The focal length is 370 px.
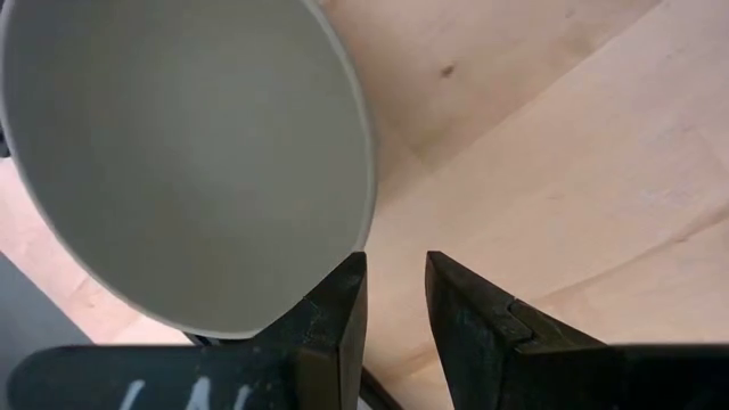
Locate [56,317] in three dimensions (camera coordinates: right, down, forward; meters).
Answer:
(-0.248, 0.086, 0.291)

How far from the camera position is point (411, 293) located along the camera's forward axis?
20.2cm

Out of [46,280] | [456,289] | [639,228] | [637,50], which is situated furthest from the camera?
[46,280]

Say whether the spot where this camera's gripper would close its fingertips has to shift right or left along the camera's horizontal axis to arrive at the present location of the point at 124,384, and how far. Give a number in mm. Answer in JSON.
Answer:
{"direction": "left", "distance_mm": 34}

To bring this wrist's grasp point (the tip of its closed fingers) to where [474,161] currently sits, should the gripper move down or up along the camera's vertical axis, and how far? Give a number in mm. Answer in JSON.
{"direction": "up", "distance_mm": 41}

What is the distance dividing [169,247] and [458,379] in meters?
0.159

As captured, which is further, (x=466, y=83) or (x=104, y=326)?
(x=104, y=326)

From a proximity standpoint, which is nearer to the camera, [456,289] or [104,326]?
[456,289]

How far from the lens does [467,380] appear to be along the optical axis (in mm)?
76

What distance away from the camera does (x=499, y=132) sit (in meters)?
0.164

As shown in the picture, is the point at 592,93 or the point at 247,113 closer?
the point at 592,93

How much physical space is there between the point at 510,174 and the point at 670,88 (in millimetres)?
68

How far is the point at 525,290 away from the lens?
0.613 ft

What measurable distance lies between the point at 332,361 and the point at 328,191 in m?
0.133

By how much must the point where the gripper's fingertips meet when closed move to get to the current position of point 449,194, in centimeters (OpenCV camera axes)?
(3.0, -2.6, 7.0)

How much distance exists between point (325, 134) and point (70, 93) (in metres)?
0.114

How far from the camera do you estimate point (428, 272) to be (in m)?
0.103

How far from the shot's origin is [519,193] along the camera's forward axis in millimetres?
171

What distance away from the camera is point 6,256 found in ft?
0.920

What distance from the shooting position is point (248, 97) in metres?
0.180

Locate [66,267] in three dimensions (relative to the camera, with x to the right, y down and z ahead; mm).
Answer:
(-221, 43, 268)

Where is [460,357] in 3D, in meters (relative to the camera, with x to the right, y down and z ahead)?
(0.020, 0.032, 0.080)

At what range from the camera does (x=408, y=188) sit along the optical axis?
18.3 centimetres

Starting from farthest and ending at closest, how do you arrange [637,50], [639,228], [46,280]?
1. [46,280]
2. [639,228]
3. [637,50]

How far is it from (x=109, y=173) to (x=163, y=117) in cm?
3.7

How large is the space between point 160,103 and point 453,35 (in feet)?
0.473

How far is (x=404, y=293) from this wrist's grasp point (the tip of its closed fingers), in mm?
98
